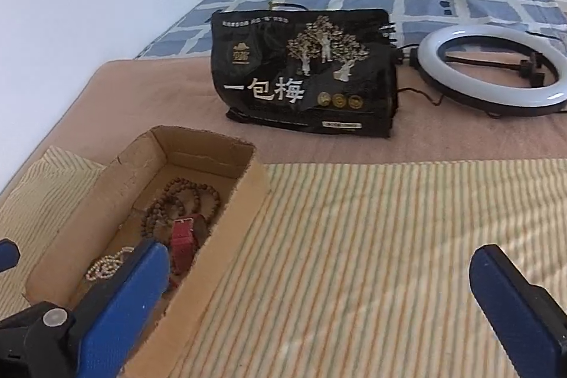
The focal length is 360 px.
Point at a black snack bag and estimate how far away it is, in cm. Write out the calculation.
Pixel: (307, 75)
Opposite edges: (305, 10), (305, 132)
Apparent span = 132 - 10 = 122 px
Real span ≈ 15.3 cm
Distance from the camera = focal length * real span / apparent span = 360 * 15.3 / 122 = 45.1 cm
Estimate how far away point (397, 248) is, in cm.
31.8
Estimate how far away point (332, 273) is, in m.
0.311
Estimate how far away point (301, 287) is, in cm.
30.5
